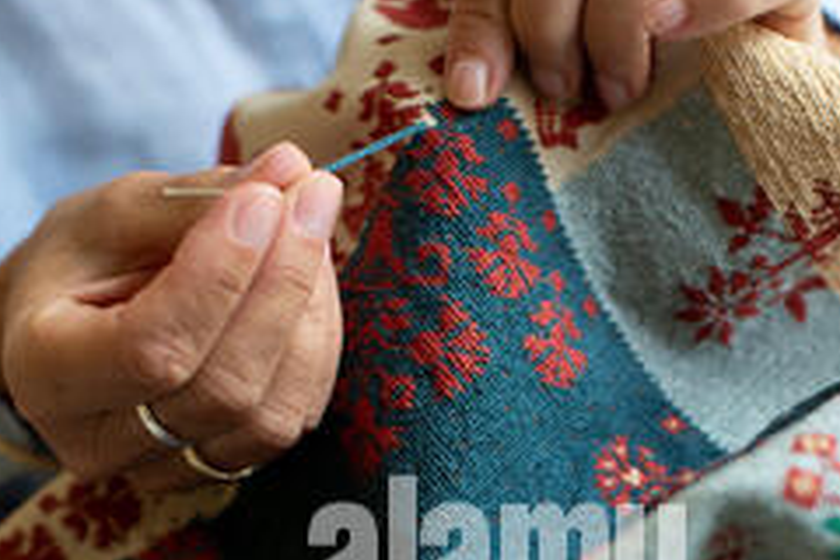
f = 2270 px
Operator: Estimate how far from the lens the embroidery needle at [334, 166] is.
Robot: About 0.629 m
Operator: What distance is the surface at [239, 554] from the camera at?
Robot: About 0.659 m
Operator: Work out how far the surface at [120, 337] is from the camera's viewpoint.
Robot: About 0.617 m
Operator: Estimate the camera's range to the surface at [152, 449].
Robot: About 0.652 m
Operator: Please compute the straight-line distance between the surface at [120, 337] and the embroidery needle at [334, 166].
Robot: About 0.076 m
